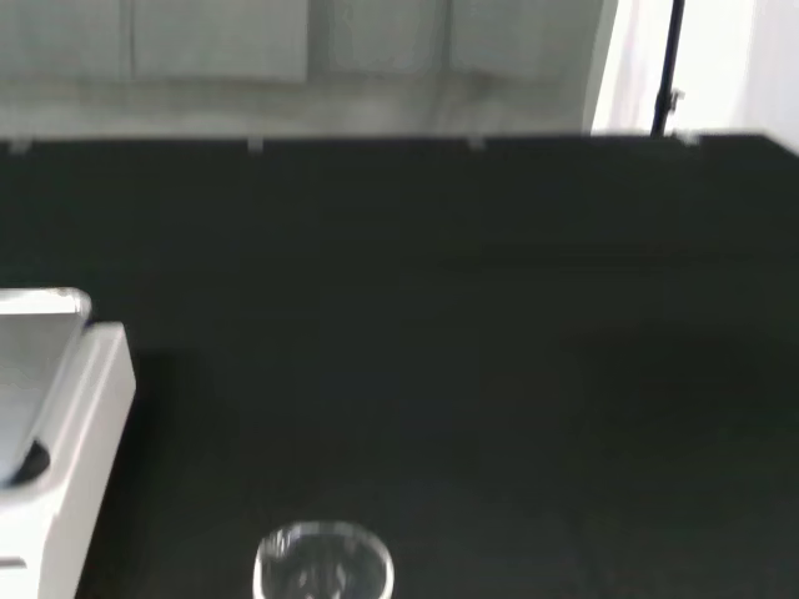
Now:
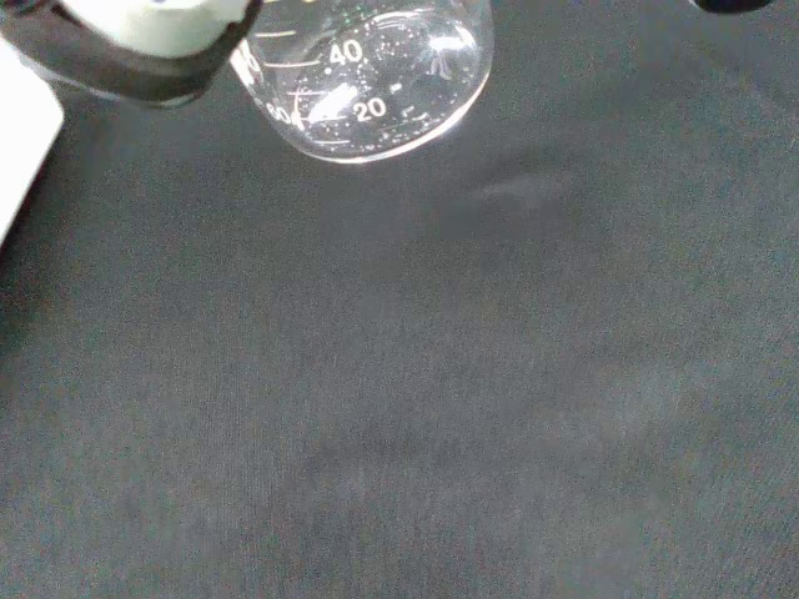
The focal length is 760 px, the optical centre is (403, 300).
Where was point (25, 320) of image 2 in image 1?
[116, 582]
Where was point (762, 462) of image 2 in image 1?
out of view
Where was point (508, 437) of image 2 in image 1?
out of view
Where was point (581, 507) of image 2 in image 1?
out of view
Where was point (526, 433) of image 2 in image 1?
out of view
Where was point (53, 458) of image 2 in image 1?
out of view
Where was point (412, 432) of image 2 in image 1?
out of view
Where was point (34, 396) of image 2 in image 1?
out of view
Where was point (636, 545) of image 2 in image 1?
out of view
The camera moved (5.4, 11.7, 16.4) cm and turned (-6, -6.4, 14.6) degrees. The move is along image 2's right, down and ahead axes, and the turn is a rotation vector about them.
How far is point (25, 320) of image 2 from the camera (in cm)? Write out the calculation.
In image 1: (116, 582)
Lens distortion: small
With the camera's turn undone = (116, 582) rotated by (6, 6.4, -14.6) degrees = (281, 537)
Parallax in x = 281 - 25 = 256 px
Pixels from centre = 281 - 403 = -122 px
Depth = (focal length * move right - pixels from centre * move ahead) / parallax = (760 * 5.4 - (-122) * 16.4) / 256 = (4104 - (-2000.8)) / 256 = 6104.8 / 256 = 23.8 cm
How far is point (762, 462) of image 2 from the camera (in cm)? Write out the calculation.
In image 1: out of view, so can't triangulate
Depth: about 14.0 cm
